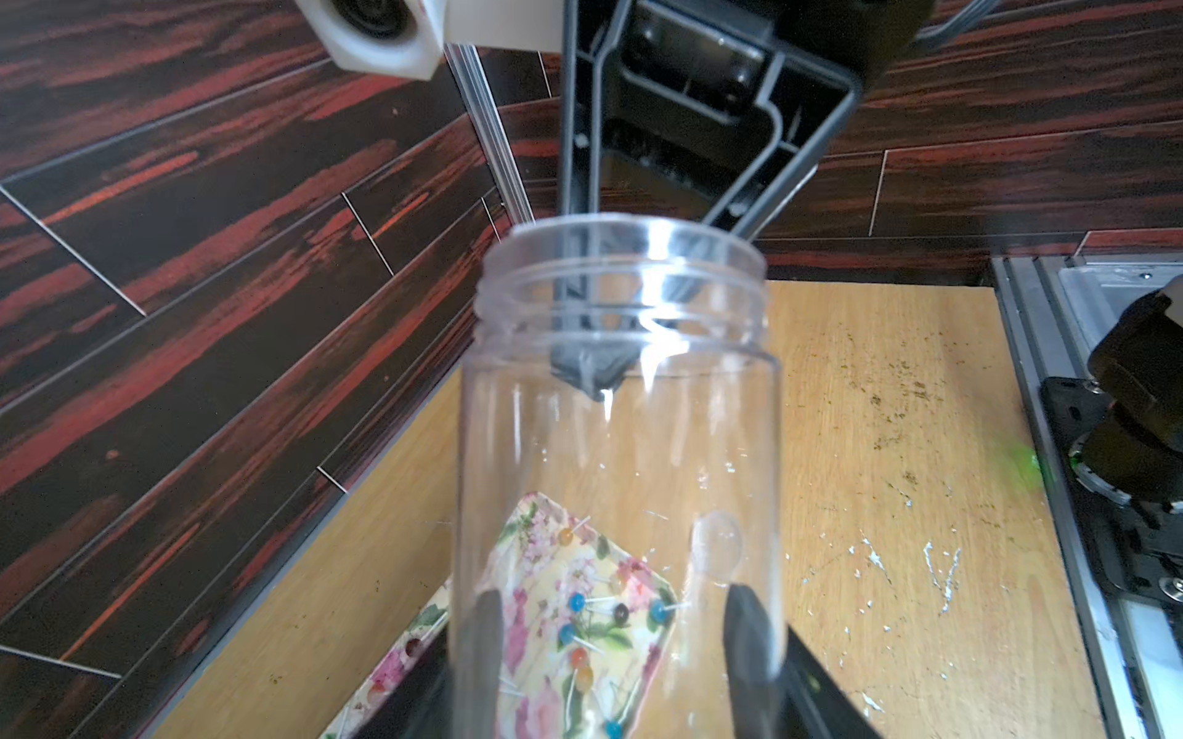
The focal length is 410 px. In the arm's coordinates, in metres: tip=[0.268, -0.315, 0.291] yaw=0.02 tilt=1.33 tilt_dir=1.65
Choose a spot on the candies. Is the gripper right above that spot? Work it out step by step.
Candies: at (577, 601)
Going straight down, the gripper lands at: (607, 608)
Offset right in the picture ≈ 0.006 m, after correcting for the viewing angle (in raw pixels, the point is left of the landing spot)
Offset up in the picture ≈ -0.015 m
Picture right, in the arm's axes = (cos(yaw), sin(yaw)) = (cos(0.02), sin(0.02)) = (1.000, 0.020)
Picture up, in the arm's axes = (-sin(yaw), cos(yaw)) = (-0.020, 1.000)
Move = offset right · picture right + offset up · picture up = 0.006 · (1.000, 0.020) + (-0.015) · (-0.020, 1.000) = (0.006, -0.015) m
Goal = tip + move = (0.268, -0.315) + (0.006, -0.015) = (0.274, -0.330) m
Distance to move = √(0.006² + (-0.015)²) = 0.016 m
Lined up (within 0.02 m)? 0.016 < 0.02, so yes
